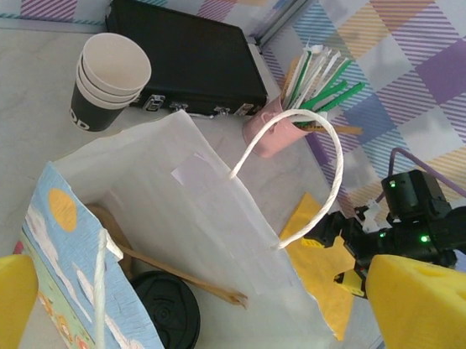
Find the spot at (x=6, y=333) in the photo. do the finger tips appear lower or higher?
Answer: The finger tips are higher in the photo.
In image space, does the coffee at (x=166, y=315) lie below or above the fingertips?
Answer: In the picture, the coffee at (x=166, y=315) is below the fingertips.
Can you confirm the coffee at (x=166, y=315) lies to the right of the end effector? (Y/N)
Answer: N
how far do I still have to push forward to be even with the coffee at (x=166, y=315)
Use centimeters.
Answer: About 14.0 cm along the axis.
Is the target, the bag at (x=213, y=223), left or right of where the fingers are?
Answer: Right.
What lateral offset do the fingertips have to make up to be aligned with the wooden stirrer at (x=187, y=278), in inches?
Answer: Maybe 0.5 in left.
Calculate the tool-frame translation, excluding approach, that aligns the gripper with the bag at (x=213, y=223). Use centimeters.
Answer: Go 1.3 cm right and 11.7 cm down.
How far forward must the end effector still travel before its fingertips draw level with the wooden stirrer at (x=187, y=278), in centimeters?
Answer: 17.8 cm in the pointing direction.
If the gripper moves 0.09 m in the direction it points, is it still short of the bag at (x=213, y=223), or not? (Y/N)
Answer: Y
